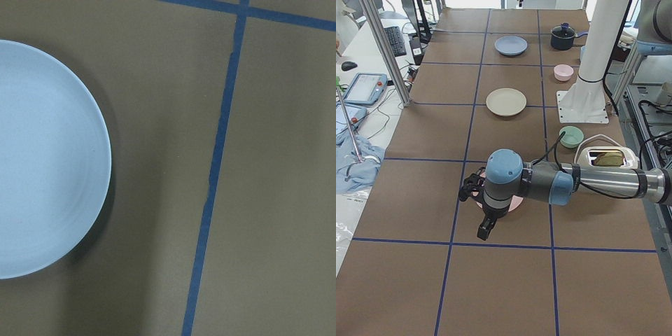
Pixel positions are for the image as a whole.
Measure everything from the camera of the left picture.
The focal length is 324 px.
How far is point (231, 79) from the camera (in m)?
0.34
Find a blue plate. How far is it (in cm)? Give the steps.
Location: (32, 157)
Opposite edges: (47, 54), (47, 266)
Size in pixels = 266 - 54 = 212 px
True size ≈ 20.5 cm
Depth = focal length * true size / size in pixels = 324 * 20.5 / 212 = 31.3 cm
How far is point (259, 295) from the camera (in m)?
0.34
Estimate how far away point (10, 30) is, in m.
0.33
